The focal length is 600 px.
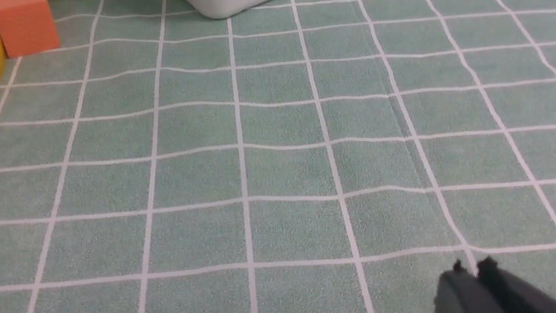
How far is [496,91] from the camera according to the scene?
359 mm

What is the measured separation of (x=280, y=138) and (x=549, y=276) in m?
0.15

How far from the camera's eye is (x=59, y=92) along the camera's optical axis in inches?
14.52

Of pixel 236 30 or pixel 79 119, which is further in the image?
pixel 236 30

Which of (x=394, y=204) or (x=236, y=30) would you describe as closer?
(x=394, y=204)

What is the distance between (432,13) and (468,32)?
0.03 metres

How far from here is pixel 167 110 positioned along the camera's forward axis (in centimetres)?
35.3

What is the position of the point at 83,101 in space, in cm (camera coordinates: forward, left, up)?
(36.1, 11.9, 3.3)

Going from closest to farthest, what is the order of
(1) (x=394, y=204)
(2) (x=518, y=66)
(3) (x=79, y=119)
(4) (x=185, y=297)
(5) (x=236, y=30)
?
(4) (x=185, y=297)
(1) (x=394, y=204)
(3) (x=79, y=119)
(2) (x=518, y=66)
(5) (x=236, y=30)

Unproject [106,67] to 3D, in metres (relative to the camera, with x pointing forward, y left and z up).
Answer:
(0.387, 0.112, 0.058)

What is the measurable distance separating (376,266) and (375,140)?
0.09 metres

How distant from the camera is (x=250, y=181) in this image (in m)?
0.31

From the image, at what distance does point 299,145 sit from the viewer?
12.92 inches

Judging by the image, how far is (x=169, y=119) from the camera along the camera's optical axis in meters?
0.35

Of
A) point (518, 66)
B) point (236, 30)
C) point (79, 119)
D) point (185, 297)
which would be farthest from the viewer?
point (236, 30)

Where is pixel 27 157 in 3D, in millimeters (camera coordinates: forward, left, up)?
(324, 138, 0)

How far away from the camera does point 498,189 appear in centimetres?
30.2

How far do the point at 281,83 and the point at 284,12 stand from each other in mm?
85

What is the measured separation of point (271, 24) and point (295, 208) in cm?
17.4

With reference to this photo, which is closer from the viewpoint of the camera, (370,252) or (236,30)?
(370,252)

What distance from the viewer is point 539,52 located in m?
0.39

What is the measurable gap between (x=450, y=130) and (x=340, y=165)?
0.219 feet

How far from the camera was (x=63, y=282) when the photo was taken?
0.26m
